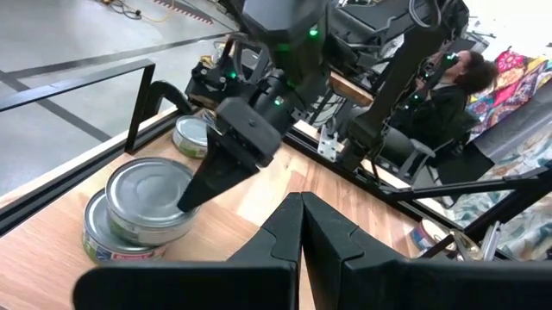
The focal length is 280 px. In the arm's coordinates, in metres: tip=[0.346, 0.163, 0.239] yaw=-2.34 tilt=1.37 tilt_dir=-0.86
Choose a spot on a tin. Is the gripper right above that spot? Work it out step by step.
Tin: pixel (148, 182)
Where the gripper would land: below the picture
Error right in the picture ≈ -0.083 m
Error up in the picture ≈ 0.124 m
Picture right, in the arm's axes = (cos(yaw), sin(yaw)) = (cos(-2.34), sin(-2.34)) = (-0.696, -0.718)
Picture up, in the arm's axes = (-sin(yaw), cos(yaw)) = (0.718, -0.696)
Move = error right × picture right + error up × picture up = -0.083 × (-0.696, -0.718) + 0.124 × (0.718, -0.696) = (0.147, -0.027) m
New position = tip + move = (0.346, 0.163) + (0.147, -0.027) = (0.493, 0.136) m
Length of the move = √(0.147² + (-0.027)²) = 0.149 m
Lined up (within 0.02 m)? 0.149 ≥ 0.02, so no
